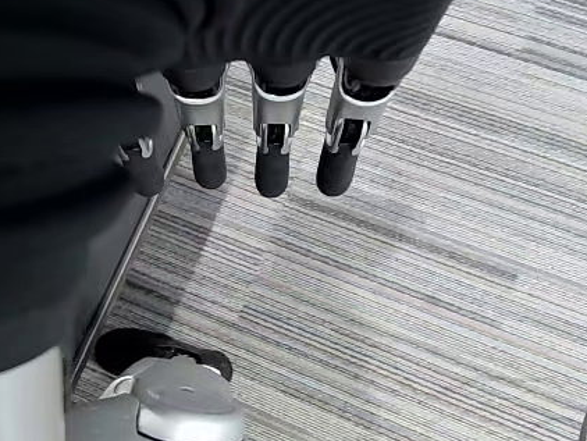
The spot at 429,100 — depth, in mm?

709 millimeters

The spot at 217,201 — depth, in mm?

647 millimeters

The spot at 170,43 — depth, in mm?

66 millimeters

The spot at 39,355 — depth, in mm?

73 millimeters

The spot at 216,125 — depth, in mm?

167 millimeters

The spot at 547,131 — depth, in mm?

707 millimeters

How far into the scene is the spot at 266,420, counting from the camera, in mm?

566 millimeters

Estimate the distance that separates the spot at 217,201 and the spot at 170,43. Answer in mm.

589 millimeters

